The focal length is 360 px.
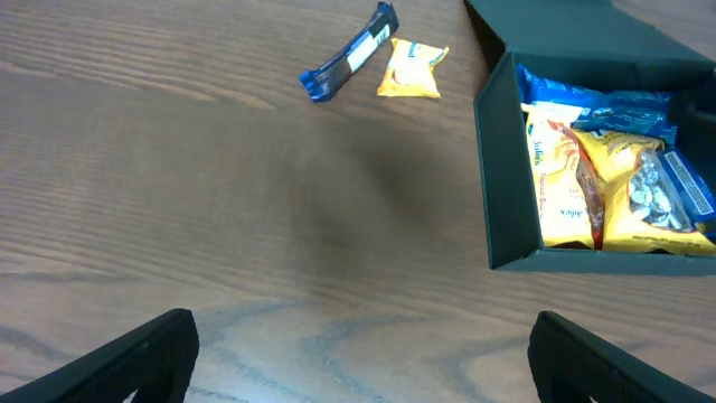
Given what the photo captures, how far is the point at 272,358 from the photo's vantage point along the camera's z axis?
0.948 feet

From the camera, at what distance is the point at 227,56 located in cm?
38.4

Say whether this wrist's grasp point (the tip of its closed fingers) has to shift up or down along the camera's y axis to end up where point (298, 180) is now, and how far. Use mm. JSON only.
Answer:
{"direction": "up", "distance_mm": 54}

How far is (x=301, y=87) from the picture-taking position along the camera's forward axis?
37.9cm

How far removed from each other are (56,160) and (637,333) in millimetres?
548

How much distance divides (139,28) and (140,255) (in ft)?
0.83

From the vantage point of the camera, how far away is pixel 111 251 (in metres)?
0.31

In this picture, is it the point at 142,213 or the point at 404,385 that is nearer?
the point at 404,385

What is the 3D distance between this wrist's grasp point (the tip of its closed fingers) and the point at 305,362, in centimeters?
22.1

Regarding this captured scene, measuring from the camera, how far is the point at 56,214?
0.31 metres

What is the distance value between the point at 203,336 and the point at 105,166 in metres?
0.18

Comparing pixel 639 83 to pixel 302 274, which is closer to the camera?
pixel 302 274

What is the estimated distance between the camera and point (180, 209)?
32.4 centimetres

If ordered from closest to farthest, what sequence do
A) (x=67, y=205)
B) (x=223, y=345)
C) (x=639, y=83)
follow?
(x=223, y=345) < (x=67, y=205) < (x=639, y=83)

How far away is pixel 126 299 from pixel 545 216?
0.34 m

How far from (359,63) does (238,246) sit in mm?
219

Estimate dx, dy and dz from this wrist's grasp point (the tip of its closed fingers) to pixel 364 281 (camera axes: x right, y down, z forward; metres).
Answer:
(0.004, 0.035, 0.221)

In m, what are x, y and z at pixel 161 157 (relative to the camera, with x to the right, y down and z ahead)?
(-0.187, -0.042, 0.339)

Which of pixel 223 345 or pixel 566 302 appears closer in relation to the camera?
pixel 223 345

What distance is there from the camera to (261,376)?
284mm

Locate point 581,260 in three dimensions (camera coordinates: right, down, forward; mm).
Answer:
(175, 46, 286)

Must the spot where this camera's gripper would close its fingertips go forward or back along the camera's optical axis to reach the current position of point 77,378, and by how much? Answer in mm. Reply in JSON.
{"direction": "back", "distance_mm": 36}

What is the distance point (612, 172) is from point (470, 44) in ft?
0.68

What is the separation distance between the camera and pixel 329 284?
313 mm

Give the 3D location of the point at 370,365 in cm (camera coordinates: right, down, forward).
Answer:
(0.8, 13.2, 29.3)

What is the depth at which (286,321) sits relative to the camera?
0.982ft

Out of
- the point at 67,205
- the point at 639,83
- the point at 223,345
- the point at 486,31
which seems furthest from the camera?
the point at 486,31
